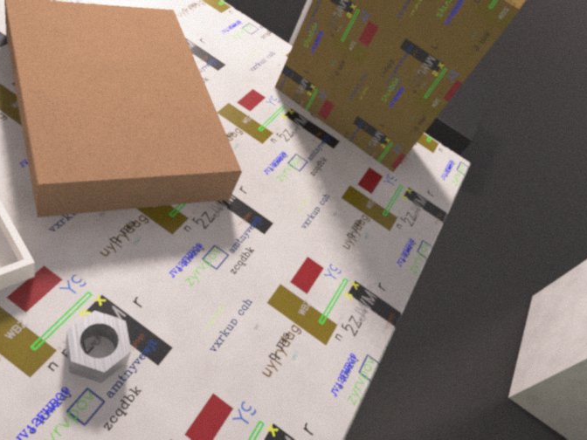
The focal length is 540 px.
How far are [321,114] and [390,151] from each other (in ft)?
0.288

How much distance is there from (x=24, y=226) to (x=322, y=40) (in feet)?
1.109

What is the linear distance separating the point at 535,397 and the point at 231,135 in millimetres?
1172

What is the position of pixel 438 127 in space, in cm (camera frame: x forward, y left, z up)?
(172.2, -45.1, 28.9)

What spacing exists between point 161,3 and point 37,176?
341 mm

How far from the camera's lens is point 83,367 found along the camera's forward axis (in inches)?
13.39

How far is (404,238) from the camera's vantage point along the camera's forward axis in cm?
54.6

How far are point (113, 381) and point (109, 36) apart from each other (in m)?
0.324

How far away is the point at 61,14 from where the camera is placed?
19.54 inches

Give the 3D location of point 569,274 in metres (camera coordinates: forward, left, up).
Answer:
(1.550, -0.762, -0.151)

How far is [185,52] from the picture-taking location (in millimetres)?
529

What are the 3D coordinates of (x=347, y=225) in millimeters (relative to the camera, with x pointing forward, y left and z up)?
(527, -52, -5)

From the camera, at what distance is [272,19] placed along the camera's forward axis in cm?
207.6

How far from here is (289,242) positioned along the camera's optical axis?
48.8 centimetres

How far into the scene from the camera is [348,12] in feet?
1.714

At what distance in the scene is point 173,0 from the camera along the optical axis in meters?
0.646

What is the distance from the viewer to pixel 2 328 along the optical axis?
35.0 centimetres

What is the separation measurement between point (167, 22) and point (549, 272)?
1.586 meters
